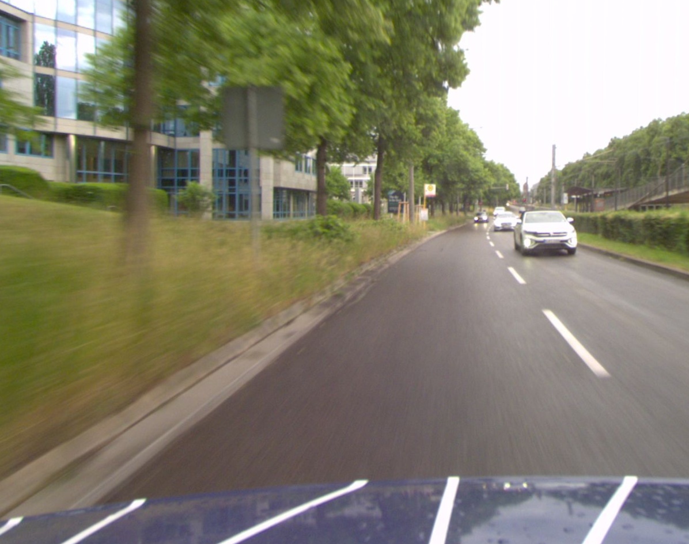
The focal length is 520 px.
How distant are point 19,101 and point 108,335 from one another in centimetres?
1037

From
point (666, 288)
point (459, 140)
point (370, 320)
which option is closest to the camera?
point (370, 320)

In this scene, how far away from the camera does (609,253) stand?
15.0 meters

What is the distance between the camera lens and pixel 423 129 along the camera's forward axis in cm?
2122

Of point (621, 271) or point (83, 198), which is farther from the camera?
point (83, 198)

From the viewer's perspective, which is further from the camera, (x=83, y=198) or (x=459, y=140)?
(x=459, y=140)

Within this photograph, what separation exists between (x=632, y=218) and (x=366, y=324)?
15.6 m

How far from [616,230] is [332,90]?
16.7 meters

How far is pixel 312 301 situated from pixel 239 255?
2811mm

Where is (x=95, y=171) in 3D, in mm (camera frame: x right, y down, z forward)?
(-18819, -8144, 45835)

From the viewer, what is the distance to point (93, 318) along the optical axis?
445 centimetres

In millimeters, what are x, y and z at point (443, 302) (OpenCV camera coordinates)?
(1749, 524, 8868)

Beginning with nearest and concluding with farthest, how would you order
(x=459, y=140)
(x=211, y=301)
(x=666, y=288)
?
(x=211, y=301)
(x=666, y=288)
(x=459, y=140)

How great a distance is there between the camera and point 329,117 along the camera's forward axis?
9.72 metres

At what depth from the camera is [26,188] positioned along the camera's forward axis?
2741 centimetres

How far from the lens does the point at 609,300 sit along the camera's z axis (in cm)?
810

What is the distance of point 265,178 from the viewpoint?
4701 centimetres

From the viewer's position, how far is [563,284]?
10.1 metres

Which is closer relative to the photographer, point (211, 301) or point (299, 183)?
point (211, 301)

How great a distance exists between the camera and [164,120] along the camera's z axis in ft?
43.9

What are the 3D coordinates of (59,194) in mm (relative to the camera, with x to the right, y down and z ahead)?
(-13466, -3962, 29125)

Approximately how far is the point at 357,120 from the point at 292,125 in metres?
3.33

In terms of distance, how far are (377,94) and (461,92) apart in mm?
3479
